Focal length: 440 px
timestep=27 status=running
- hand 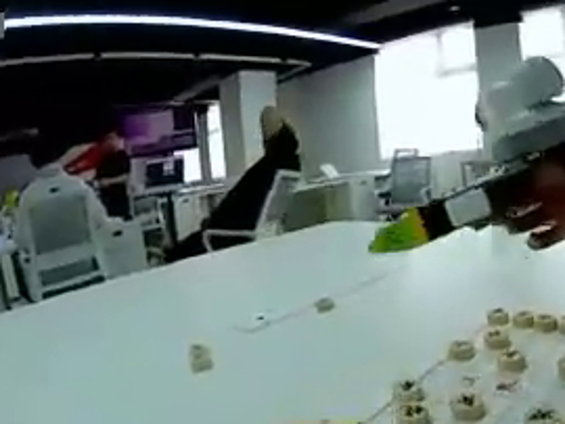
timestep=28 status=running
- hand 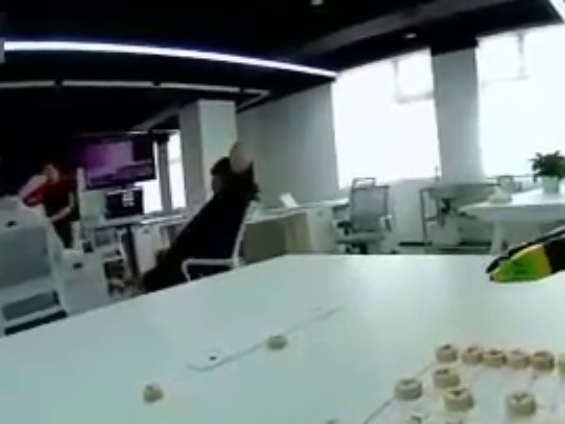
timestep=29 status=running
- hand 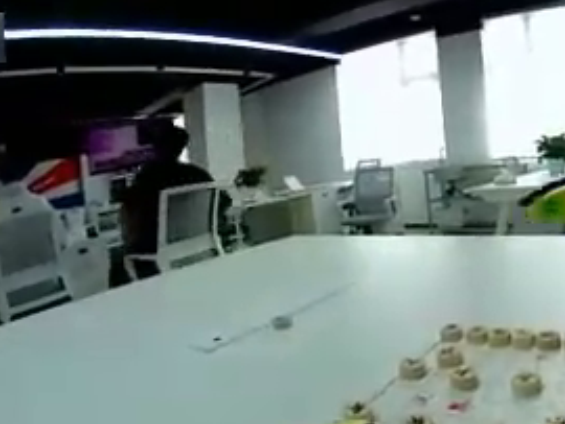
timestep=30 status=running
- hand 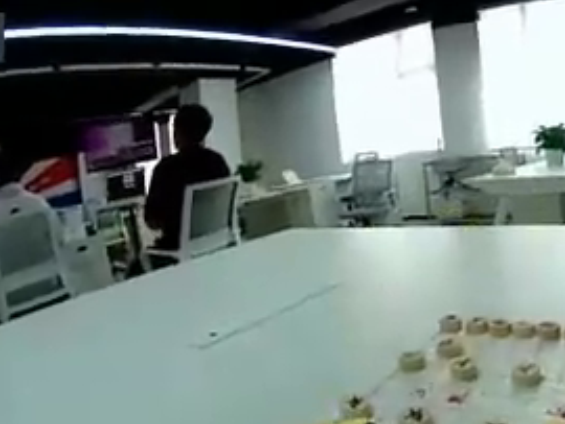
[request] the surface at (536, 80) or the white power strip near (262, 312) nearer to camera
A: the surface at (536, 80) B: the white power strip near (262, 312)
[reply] B
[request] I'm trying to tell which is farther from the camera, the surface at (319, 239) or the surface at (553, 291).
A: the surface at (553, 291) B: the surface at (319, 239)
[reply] B
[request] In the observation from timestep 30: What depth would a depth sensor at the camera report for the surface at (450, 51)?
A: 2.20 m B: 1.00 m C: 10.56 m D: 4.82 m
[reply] D
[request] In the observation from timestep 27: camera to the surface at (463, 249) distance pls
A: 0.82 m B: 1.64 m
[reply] A
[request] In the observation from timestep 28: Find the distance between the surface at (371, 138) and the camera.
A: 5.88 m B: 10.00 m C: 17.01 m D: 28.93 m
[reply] A
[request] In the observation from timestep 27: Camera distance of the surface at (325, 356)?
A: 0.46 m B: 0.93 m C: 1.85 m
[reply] A
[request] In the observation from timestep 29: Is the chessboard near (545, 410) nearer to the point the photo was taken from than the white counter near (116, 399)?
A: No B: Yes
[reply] B
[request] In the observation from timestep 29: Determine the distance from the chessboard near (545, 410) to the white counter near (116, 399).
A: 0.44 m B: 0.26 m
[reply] A
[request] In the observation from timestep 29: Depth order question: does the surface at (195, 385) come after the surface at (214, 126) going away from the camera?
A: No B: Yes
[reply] A
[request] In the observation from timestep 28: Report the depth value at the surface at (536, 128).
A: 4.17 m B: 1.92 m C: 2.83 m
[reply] A
